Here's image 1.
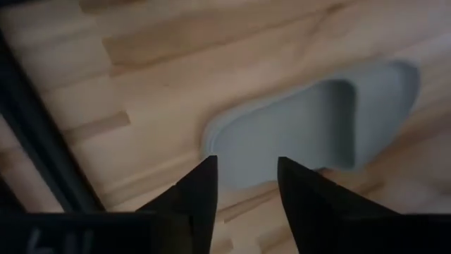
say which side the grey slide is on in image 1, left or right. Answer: Right.
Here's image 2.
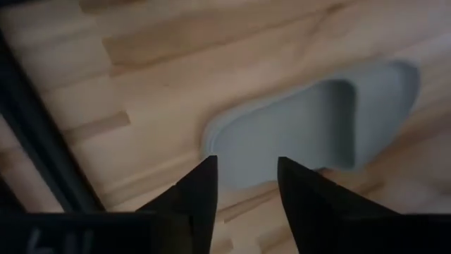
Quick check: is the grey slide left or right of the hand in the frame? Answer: Right.
